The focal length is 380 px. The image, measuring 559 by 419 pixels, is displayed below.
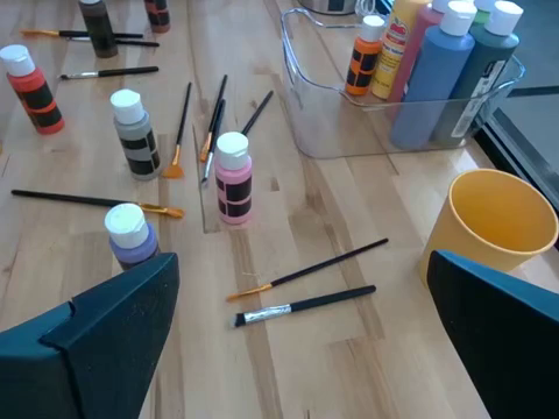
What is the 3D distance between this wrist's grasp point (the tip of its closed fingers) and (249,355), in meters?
0.229

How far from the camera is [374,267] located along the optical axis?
370mm

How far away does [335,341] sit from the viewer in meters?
0.323

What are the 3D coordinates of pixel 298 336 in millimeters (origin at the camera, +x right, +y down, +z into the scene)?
(16, 109, 323)

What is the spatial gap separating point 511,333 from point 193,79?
532 mm

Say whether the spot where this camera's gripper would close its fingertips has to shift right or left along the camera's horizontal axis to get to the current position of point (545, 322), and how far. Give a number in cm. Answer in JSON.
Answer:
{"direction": "right", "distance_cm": 3.8}

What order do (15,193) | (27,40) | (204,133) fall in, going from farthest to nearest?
(27,40) → (204,133) → (15,193)

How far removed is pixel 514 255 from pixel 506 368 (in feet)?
0.717

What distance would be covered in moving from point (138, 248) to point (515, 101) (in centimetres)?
229.9

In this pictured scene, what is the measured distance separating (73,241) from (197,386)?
7.34 inches

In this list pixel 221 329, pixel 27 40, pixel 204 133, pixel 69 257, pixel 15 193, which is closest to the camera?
pixel 221 329

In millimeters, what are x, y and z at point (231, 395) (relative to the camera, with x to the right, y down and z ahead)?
(-37, 143, 292)

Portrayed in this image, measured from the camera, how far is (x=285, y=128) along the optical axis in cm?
48.4

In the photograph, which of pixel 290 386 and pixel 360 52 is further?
pixel 360 52

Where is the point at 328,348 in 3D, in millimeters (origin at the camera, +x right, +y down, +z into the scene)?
(42, 117, 319)

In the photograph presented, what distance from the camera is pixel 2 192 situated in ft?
1.293

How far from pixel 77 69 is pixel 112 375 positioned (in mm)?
576

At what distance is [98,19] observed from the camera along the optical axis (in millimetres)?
514

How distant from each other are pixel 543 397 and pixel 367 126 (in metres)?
0.374

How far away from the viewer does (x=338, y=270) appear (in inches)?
14.35

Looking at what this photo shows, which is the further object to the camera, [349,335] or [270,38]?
[270,38]

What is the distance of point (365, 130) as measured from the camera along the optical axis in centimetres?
42.3

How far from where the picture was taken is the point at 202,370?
30.1 centimetres

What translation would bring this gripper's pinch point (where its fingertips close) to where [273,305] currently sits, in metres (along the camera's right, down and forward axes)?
(-0.016, 0.068, 0.230)

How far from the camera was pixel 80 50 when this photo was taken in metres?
0.561

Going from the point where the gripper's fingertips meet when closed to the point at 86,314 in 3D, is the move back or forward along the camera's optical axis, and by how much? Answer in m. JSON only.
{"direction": "back", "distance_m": 0.041}

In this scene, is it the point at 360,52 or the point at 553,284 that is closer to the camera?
the point at 553,284
